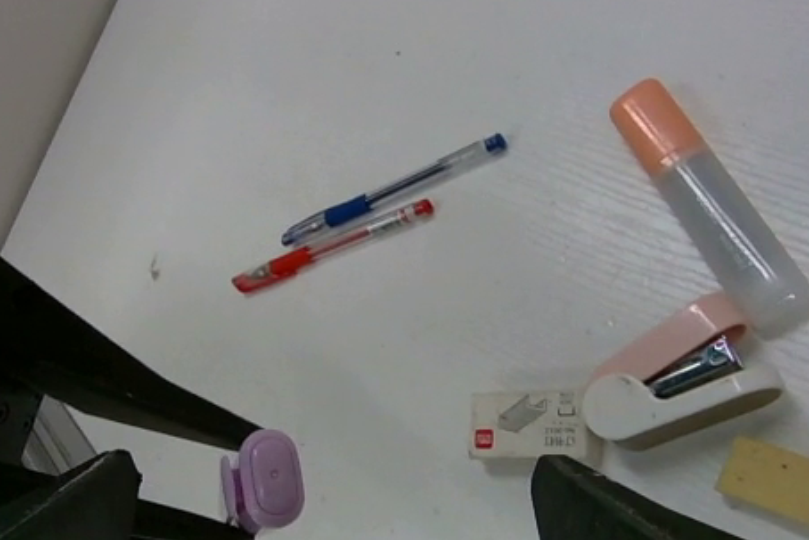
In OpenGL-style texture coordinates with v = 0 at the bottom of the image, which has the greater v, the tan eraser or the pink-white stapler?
the pink-white stapler

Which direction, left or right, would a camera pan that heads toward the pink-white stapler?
right

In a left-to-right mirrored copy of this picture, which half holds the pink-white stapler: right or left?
left

